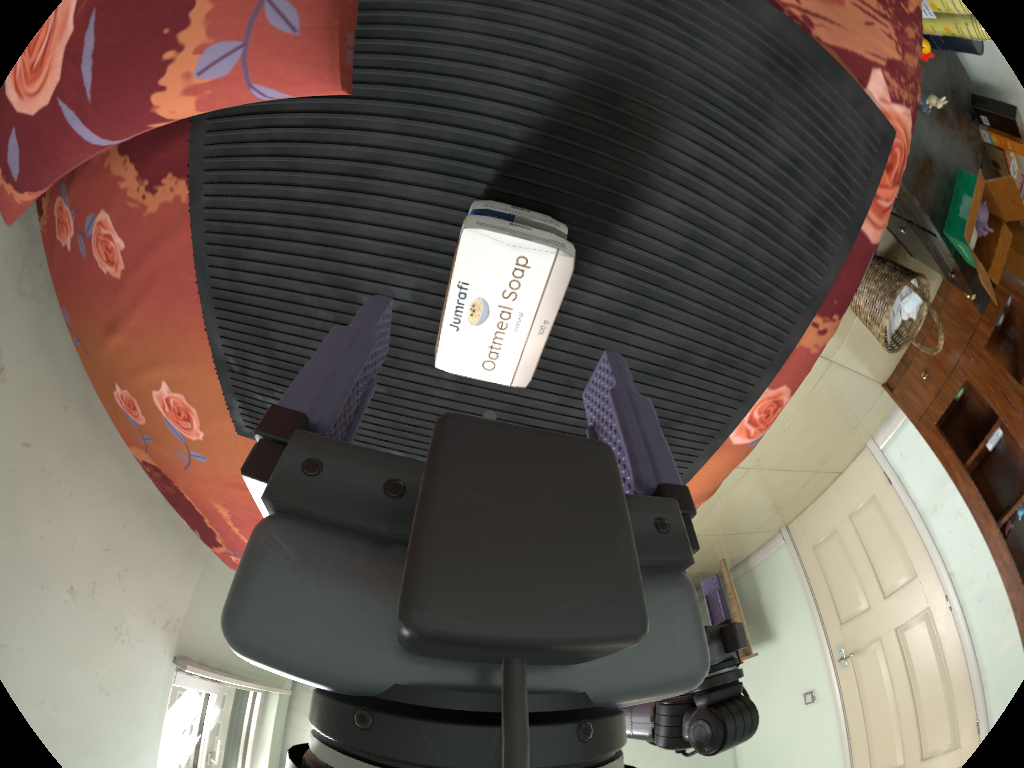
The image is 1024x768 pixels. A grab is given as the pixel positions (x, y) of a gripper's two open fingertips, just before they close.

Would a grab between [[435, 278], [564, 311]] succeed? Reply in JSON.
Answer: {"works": true}

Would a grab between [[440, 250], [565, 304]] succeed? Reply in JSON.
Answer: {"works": true}

